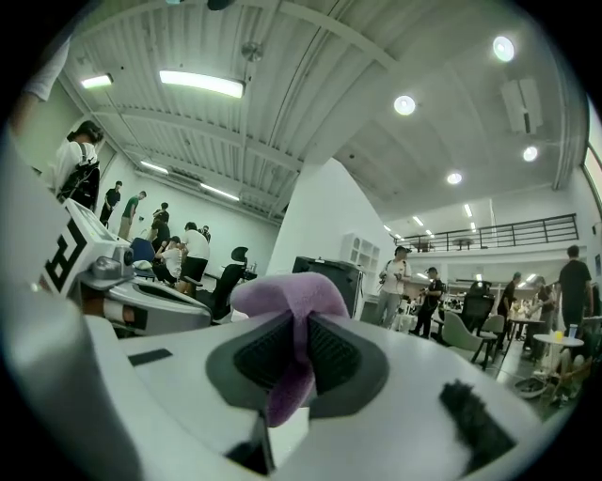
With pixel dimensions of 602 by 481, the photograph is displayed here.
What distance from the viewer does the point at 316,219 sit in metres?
2.599

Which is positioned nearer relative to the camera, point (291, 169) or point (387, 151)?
point (291, 169)

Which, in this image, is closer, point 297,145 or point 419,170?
point 297,145

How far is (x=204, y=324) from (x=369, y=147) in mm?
6338

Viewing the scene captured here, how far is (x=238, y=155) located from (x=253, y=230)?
255.2 centimetres

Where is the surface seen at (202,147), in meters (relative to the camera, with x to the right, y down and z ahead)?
(-2.079, -1.954, 2.230)

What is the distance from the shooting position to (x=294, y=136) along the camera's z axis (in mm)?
1733

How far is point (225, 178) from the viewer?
3.198 m

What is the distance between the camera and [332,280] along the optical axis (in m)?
1.350

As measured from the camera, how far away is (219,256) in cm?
403.1

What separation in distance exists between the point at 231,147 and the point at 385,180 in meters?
6.404

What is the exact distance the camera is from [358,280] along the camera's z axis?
1.440m

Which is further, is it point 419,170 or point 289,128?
point 419,170

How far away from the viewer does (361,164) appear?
5462 mm

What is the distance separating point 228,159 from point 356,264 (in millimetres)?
3487

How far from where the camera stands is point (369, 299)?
245.3 cm

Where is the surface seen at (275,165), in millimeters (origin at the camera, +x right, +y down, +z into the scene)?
(-542, -1467, 2482)

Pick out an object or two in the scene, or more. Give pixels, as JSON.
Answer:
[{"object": "towel", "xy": [292, 302]}]
